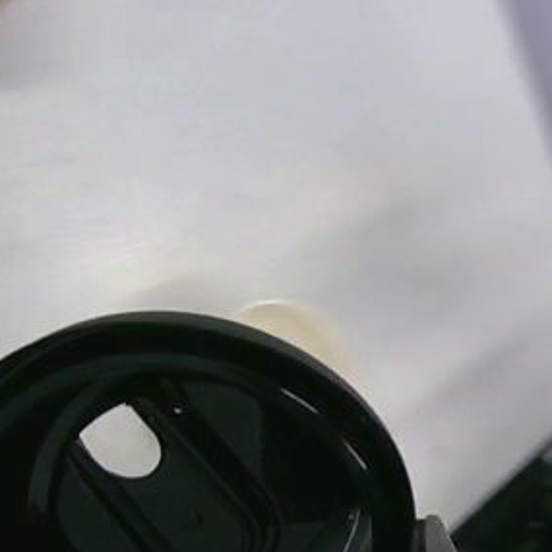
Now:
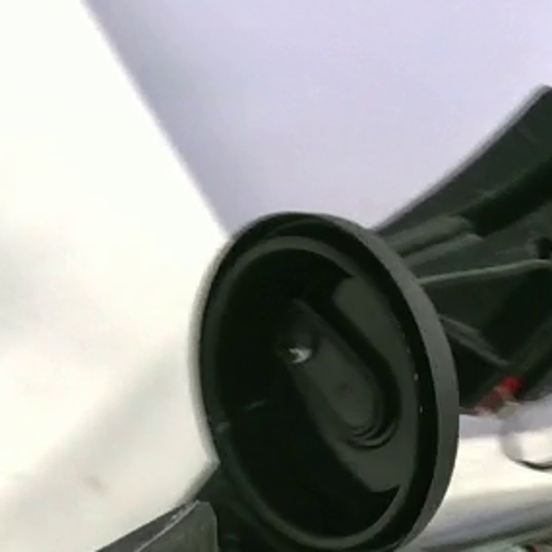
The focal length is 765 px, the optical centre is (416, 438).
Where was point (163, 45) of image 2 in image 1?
out of view
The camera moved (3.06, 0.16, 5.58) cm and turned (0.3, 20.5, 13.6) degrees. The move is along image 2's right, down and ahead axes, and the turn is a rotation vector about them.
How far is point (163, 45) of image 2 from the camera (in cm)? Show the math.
Same point in image 1: out of view, so can't triangulate
Depth by eye ≈ 73.0 cm
